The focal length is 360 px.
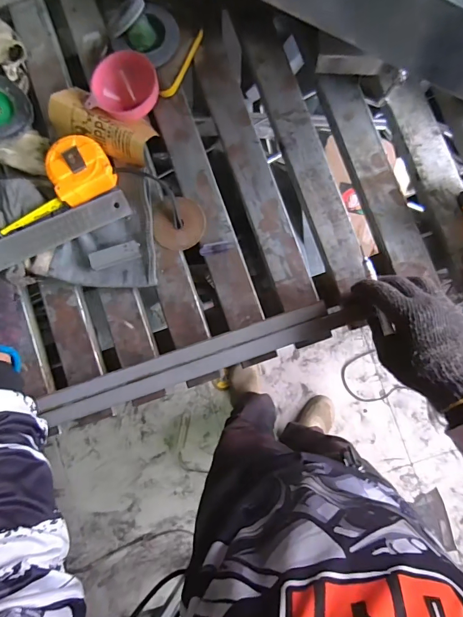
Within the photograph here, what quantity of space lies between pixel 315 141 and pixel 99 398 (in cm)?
44.6

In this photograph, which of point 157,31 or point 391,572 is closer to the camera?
point 391,572

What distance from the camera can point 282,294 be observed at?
0.48 m

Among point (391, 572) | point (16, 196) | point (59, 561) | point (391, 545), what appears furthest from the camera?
point (16, 196)

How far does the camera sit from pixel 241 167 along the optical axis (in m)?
0.49

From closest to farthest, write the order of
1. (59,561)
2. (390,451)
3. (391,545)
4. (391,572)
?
(391,572) < (391,545) < (59,561) < (390,451)

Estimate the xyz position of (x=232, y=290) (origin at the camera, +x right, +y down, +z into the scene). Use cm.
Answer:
(0.1, -2.4, 48.3)

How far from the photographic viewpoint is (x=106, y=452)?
1320mm

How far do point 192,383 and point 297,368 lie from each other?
87.5 cm

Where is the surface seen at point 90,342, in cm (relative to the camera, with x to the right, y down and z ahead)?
(-19.1, 4.6, 49.0)

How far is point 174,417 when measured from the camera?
1305 millimetres

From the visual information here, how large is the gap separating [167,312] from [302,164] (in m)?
0.27

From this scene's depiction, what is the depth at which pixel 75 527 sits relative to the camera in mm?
1272

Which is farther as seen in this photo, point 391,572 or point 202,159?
point 202,159

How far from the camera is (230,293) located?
1.586 ft

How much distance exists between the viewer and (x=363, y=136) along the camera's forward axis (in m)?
0.48

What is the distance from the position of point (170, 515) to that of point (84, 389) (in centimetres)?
105.3

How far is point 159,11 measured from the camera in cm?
49.0

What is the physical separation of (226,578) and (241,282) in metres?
0.32

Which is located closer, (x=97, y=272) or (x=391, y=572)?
(x=391, y=572)

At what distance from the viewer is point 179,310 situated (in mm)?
488

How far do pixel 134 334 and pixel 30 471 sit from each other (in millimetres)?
193

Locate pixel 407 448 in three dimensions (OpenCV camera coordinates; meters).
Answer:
(0.613, 0.486, 1.259)
